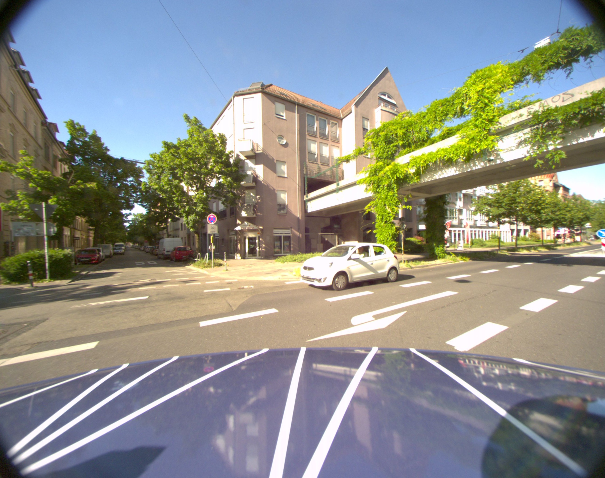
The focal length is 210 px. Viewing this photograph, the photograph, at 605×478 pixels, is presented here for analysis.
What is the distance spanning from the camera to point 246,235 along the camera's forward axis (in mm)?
19682

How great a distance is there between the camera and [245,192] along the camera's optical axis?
63.9 ft

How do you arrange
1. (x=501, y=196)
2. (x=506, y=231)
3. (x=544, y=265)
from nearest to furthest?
(x=544, y=265), (x=501, y=196), (x=506, y=231)

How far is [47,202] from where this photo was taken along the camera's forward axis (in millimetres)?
13571

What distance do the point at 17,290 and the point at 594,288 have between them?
829 inches

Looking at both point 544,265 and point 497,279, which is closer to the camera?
point 497,279

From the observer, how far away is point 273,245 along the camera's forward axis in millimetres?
19526

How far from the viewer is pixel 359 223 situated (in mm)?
22387

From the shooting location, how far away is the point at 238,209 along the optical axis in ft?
64.2

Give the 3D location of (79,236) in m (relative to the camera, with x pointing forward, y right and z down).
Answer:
(39.91, -42.14, -0.98)

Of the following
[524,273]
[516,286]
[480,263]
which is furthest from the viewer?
[480,263]

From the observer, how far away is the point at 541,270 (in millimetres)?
11461

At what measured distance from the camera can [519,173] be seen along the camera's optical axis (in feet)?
35.2

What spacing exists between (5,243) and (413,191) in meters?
28.4

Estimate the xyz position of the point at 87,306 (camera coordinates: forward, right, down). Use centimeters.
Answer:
(575, -585, 177)

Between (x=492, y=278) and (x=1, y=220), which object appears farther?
(x=1, y=220)

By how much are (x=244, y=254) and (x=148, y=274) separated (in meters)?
8.21

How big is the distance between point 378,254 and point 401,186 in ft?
19.9

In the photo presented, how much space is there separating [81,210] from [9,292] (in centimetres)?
732

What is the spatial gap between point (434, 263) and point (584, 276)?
636 cm

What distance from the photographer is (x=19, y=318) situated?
16.4ft

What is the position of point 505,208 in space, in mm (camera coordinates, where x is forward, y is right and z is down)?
(18909, 17997, -2918)

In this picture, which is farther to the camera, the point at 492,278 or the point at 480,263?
the point at 480,263
